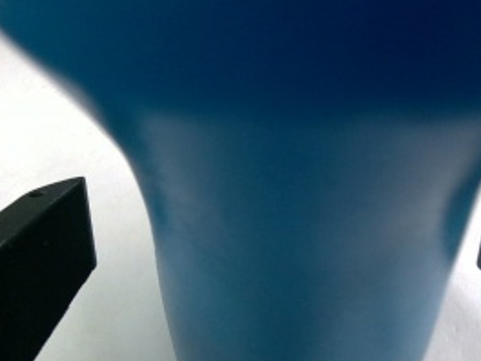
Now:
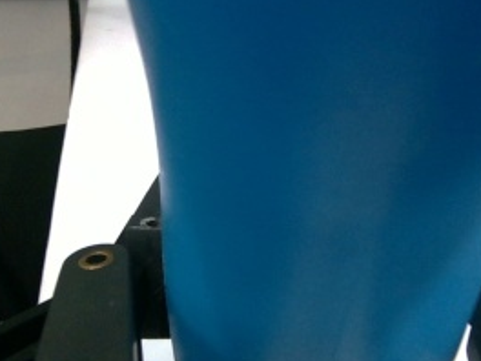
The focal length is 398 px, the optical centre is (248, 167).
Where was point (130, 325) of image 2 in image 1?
on the gripper
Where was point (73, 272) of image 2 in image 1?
on the gripper
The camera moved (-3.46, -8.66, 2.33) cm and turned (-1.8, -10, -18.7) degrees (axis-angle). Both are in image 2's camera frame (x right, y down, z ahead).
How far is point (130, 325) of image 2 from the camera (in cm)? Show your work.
Same point in image 1: it moves with the camera, so can't triangulate
Estimated depth ≈ 5.8 cm
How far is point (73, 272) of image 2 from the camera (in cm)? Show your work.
Same point in image 1: it moves with the camera, so can't triangulate
Estimated depth ≈ 7.0 cm
